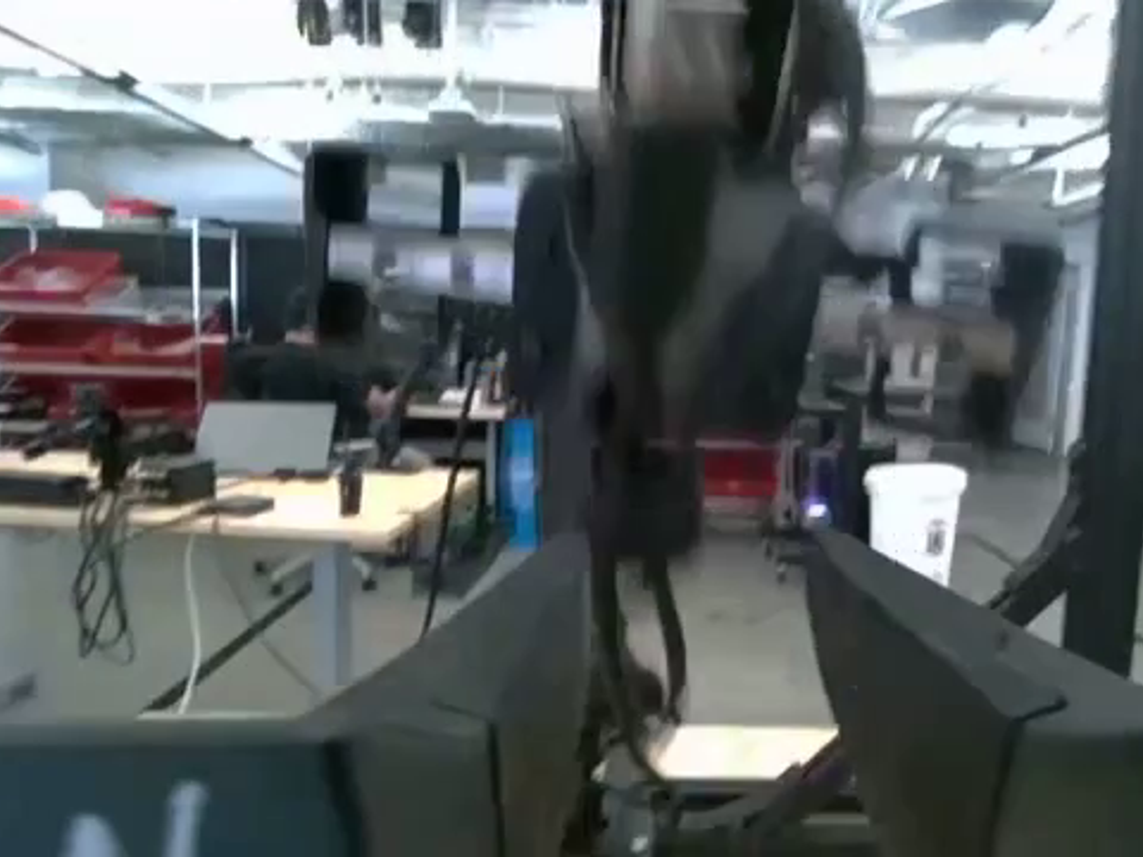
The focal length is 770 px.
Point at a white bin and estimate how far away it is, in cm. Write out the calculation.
Position in the image: (910, 489)
Edges: (871, 512), (955, 526)
Size in the image = √((955 − 871)² + (526 − 512)²) = 85 px
True size ≈ 39.6 cm
Distance from the camera = focal length × true size ÷ size in the image = 770 × 39.6 ÷ 85 = 358.7 cm
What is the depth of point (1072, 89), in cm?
388.2
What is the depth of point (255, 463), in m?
2.130
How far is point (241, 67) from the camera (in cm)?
392.6
